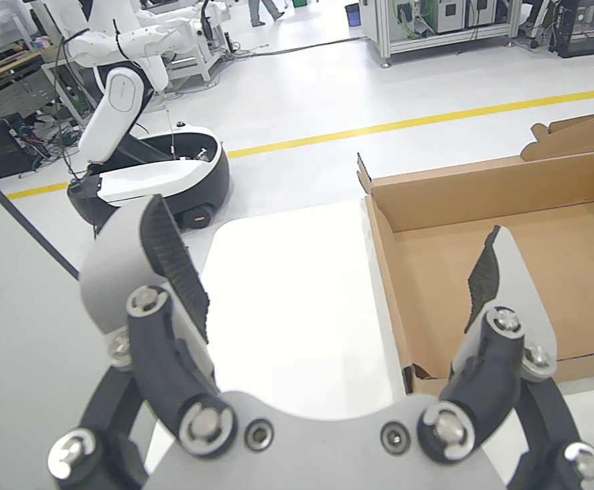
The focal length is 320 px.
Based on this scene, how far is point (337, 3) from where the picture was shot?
4907mm

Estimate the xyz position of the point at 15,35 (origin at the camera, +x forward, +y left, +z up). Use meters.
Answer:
(3.087, 2.886, 2.106)

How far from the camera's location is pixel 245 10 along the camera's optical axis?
19.269 feet

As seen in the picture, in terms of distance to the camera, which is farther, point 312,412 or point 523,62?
point 523,62

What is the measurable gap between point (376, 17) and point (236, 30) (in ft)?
10.830

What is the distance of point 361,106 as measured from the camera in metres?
2.247

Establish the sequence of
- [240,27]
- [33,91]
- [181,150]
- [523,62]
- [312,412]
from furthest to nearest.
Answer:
[240,27], [33,91], [523,62], [181,150], [312,412]

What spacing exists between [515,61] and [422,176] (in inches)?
109.29

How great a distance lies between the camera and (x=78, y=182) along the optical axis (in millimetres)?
1521

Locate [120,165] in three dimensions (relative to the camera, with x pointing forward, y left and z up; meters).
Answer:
(1.586, 0.859, 0.385)

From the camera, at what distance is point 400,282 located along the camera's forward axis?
0.312 meters

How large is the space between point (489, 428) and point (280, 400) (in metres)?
0.276

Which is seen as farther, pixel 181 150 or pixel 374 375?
pixel 181 150

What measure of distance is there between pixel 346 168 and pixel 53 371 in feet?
5.072

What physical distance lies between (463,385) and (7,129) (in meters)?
3.480

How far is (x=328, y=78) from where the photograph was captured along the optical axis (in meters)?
2.772

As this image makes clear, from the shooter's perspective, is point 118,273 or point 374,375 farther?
point 374,375

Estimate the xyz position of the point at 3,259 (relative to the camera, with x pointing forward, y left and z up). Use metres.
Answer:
(0.452, 0.401, -0.021)

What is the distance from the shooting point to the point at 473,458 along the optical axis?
5.8 centimetres

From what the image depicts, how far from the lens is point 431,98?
2.092m

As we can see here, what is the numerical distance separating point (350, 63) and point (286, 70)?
0.679 meters

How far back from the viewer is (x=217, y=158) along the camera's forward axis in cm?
157.1

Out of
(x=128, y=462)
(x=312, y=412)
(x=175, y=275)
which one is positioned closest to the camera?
(x=128, y=462)
